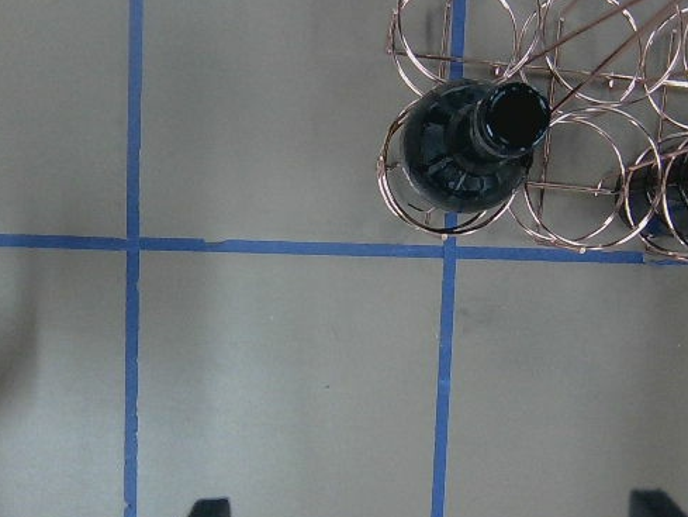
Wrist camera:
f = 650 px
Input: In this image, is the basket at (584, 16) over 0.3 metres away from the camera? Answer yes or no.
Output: yes
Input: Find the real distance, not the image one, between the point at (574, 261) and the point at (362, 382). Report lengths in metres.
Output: 0.193 metres
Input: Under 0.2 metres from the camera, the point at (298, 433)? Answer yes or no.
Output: no
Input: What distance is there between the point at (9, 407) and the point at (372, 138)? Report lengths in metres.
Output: 0.353 metres
